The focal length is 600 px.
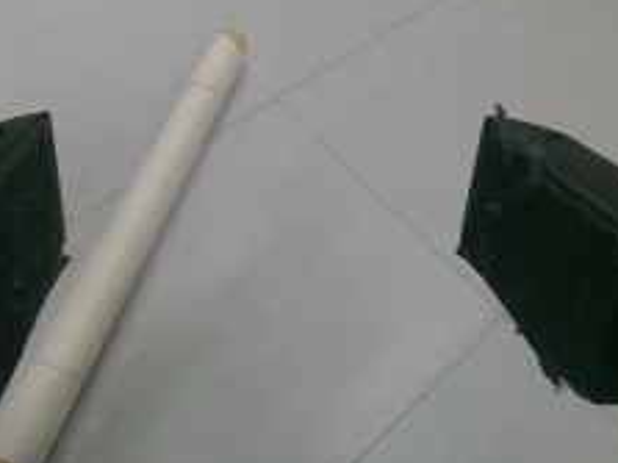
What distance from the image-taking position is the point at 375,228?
17.4cm

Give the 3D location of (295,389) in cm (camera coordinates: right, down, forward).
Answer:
(-0.4, 3.8, 14.6)

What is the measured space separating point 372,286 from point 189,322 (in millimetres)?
49

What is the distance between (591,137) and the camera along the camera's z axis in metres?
0.207

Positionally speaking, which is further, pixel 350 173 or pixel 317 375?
pixel 350 173

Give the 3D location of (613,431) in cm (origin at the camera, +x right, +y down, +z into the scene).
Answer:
(7.2, 4.8, 15.7)

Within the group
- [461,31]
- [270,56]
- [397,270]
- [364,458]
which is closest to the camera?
[364,458]

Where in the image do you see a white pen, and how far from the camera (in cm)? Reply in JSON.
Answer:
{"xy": [123, 253], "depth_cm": 14.5}

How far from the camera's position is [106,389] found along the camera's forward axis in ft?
0.448

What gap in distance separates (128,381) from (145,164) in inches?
2.25

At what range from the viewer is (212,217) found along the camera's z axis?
0.541 feet

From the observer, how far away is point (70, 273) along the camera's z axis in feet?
0.489

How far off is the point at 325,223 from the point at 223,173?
0.033 meters

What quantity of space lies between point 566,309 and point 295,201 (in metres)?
0.094

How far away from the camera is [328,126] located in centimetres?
18.9

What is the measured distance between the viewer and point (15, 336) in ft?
0.275

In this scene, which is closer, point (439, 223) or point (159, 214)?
point (159, 214)

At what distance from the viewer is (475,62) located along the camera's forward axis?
0.215m
